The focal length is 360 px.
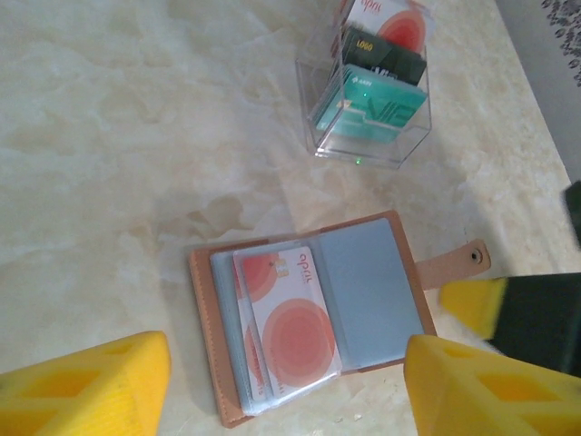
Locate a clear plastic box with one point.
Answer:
(372,82)

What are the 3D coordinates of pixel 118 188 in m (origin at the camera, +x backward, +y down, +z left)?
(-0.212, -0.019, 0.099)

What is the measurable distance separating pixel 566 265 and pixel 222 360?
0.481m

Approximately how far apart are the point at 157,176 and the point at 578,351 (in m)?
0.244

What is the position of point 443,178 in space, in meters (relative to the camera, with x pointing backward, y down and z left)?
(-0.382, -0.046, -0.171)

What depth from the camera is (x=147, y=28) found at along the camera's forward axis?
0.826ft

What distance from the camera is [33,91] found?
20.3 cm

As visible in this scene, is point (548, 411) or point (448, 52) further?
point (448, 52)

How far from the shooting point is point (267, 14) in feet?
1.040

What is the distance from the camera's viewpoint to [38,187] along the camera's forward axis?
0.191m

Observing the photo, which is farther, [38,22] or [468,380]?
[38,22]

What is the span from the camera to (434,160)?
1.254ft

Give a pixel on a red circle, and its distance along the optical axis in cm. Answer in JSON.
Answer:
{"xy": [399, 18], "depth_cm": 29.1}

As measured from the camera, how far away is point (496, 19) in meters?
0.592

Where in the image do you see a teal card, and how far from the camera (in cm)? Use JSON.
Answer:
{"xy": [372, 104], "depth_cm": 29.2}

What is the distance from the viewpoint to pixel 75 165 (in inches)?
8.00

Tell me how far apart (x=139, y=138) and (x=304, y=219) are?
0.421 feet

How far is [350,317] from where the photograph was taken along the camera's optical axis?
0.814 feet

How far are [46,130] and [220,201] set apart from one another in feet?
0.353

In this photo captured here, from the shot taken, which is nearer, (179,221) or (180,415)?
(180,415)

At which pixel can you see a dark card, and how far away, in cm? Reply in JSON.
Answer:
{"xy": [386, 56], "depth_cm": 29.2}
